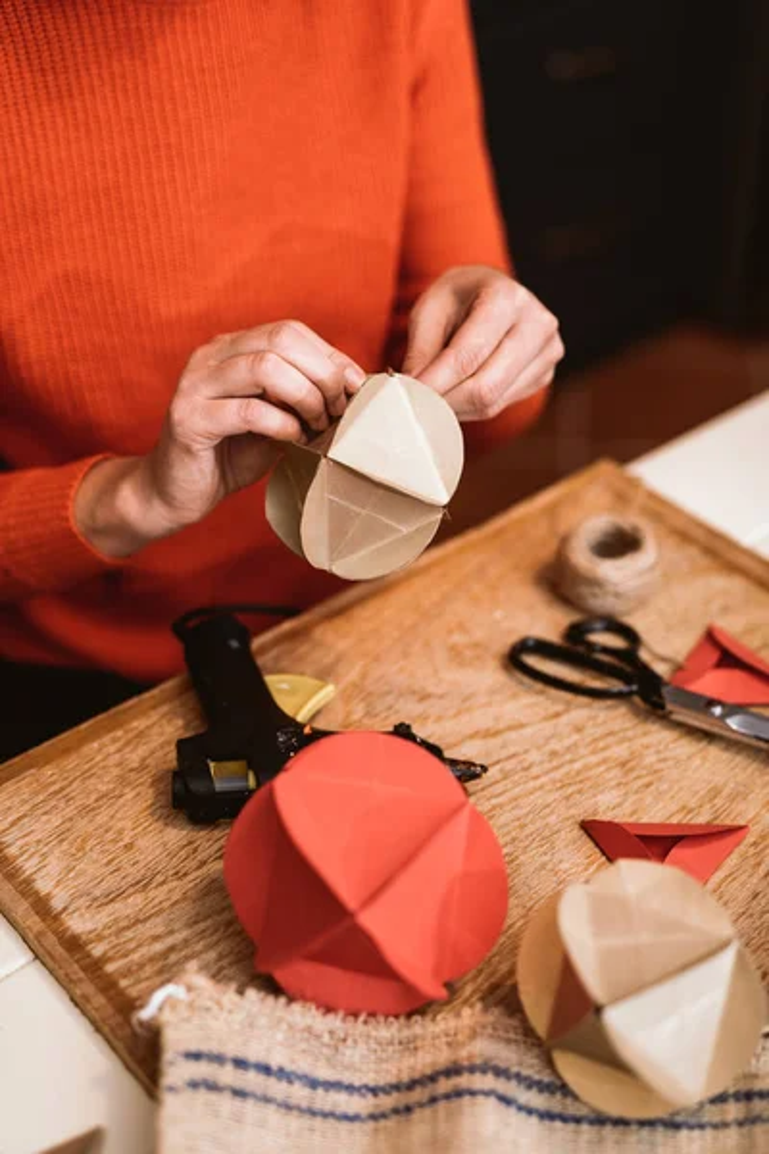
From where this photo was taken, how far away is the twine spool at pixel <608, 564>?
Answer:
0.881 m.
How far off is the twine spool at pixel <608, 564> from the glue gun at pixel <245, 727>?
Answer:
0.215 m.
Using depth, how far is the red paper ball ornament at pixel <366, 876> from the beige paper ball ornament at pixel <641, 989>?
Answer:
0.113 m.
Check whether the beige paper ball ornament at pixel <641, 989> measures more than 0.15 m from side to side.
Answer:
No.
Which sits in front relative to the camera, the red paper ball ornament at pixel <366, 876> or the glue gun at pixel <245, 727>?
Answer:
The red paper ball ornament.
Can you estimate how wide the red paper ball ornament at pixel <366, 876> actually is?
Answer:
0.107 m.
